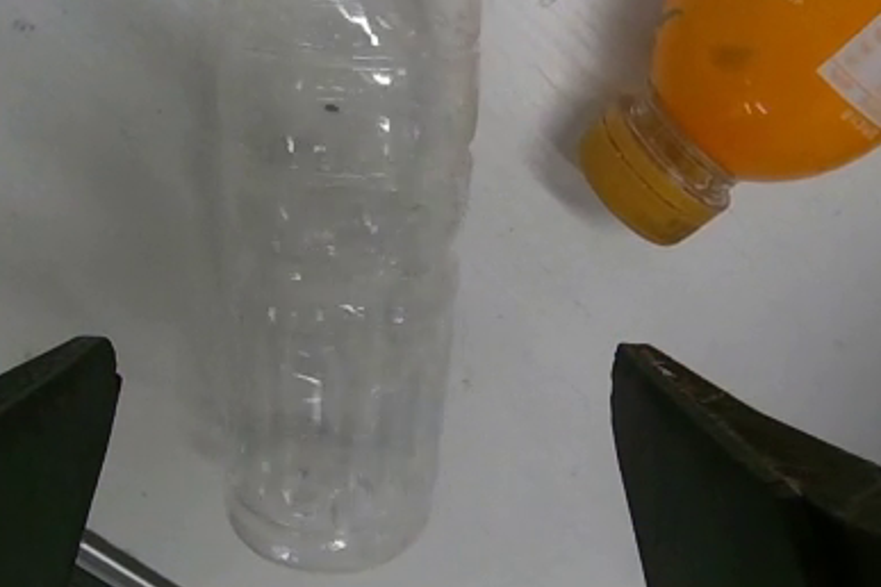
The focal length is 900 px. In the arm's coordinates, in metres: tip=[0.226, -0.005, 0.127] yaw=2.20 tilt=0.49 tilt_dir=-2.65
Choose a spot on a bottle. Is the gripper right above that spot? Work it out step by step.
Bottle: at (349, 69)
Going straight down, the gripper lands at: (347, 155)
Offset right in the picture: about 0.001 m
Offset up in the picture: about 0.025 m
Picture right, in the arm's axes = (cos(yaw), sin(yaw)) = (cos(2.20), sin(2.20)) = (-0.589, 0.808)
Picture up, in the arm's axes = (-sin(yaw), cos(yaw)) = (-0.808, -0.589)
Move = offset right * picture right + offset up * picture up = 0.001 * (-0.589, 0.808) + 0.025 * (-0.808, -0.589) = (-0.021, -0.014) m
Target = tip + move = (0.226, -0.005) + (-0.021, -0.014) = (0.205, -0.019) m
Distance to move = sqrt((-0.021)^2 + (-0.014)^2) = 0.025 m
Lined up (within 0.02 m)? 0.025 >= 0.02, so no
